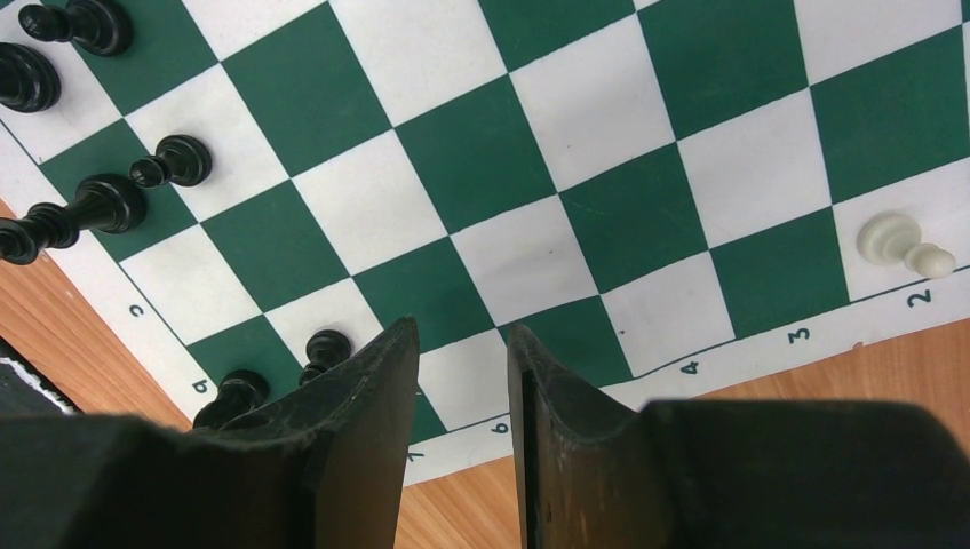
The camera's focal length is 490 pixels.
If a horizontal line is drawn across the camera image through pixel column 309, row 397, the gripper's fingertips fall above it.
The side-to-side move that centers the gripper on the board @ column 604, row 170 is 0.043 m right.
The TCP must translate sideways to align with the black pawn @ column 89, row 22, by 0.098 m left.
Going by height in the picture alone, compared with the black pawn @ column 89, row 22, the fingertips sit lower.
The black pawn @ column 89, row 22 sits 0.129 m from the camera.
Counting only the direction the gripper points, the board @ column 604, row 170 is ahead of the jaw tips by 0.035 m.
